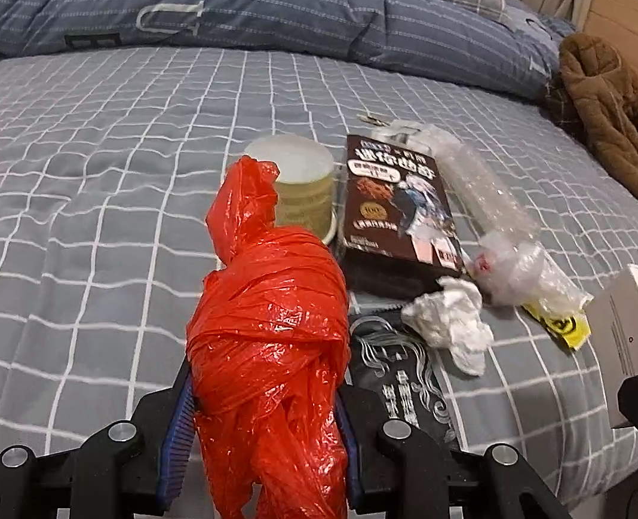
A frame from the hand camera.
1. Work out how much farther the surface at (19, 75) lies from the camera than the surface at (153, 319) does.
Just about 32.0 cm.
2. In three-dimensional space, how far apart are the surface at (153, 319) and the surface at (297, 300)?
~14.7 cm
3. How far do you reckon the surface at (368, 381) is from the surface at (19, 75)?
Around 88.4 cm.
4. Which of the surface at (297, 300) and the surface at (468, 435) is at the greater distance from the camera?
The surface at (468, 435), I'd say.
